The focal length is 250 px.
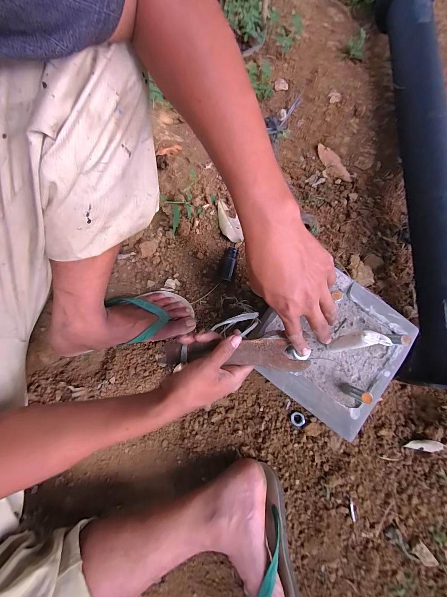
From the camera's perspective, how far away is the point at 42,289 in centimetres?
38.9

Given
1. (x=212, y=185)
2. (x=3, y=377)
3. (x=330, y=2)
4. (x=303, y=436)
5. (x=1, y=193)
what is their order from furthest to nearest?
(x=330, y=2), (x=212, y=185), (x=303, y=436), (x=3, y=377), (x=1, y=193)

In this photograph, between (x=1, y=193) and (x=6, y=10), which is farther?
(x=1, y=193)

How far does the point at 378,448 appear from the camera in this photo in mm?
472

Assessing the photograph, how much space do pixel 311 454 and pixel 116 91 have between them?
60.3cm

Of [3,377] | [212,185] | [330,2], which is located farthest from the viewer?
[330,2]

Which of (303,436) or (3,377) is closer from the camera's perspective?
(3,377)

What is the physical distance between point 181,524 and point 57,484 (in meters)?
0.247

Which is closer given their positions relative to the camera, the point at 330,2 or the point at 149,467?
the point at 149,467

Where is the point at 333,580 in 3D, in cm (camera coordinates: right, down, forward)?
(19.3, 49.5, 44.3)

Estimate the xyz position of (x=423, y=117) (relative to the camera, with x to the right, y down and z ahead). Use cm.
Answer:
(41.1, -37.1, 51.8)

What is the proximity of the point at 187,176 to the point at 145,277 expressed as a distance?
10.08 inches

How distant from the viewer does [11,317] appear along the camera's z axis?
0.352m

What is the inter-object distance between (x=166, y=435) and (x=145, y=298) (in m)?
0.268

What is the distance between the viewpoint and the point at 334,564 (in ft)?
1.462

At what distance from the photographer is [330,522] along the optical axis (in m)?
0.444

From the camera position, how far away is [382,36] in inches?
25.92

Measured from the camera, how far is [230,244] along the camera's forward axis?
21.88 inches

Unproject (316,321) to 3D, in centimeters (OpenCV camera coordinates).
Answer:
(10.8, 2.7, 29.3)

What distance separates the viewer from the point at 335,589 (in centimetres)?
44.1

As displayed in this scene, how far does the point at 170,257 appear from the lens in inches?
21.04

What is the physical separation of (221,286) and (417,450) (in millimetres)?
490

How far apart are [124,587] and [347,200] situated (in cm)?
77.7
